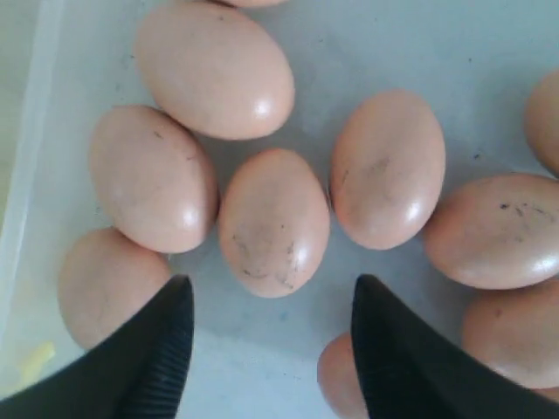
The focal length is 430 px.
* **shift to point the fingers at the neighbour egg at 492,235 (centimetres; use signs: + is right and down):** (7.5, -0.6)
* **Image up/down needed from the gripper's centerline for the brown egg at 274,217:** up
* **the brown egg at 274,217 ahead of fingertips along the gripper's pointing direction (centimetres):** 3.4
